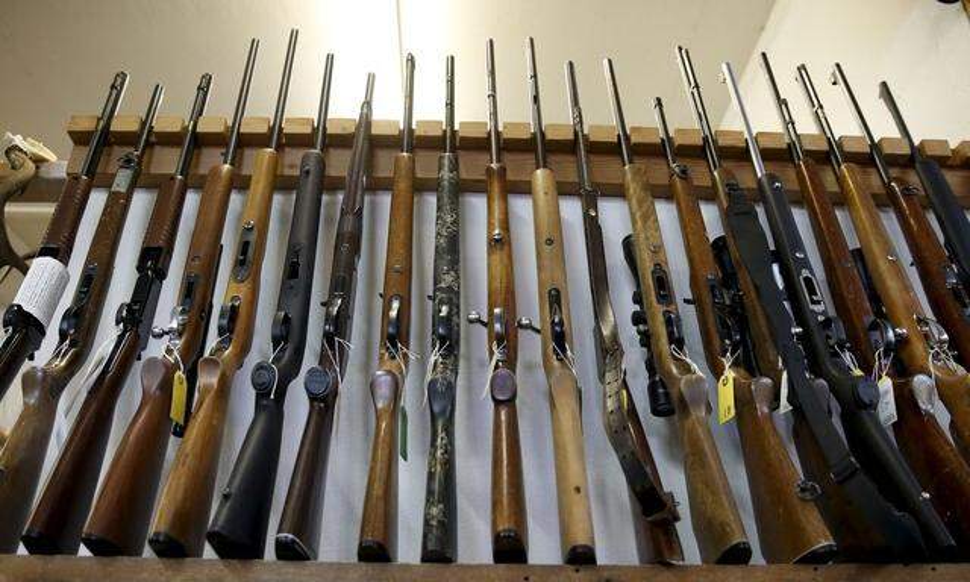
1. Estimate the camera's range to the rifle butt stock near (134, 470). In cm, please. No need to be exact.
167 centimeters
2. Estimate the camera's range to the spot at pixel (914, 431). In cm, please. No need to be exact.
188 centimeters
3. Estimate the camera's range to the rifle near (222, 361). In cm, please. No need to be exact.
187 centimeters
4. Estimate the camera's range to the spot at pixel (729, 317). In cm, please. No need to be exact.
206 centimeters
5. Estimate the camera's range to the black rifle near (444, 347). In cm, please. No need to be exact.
194 centimeters
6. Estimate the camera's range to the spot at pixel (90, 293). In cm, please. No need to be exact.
203 centimeters
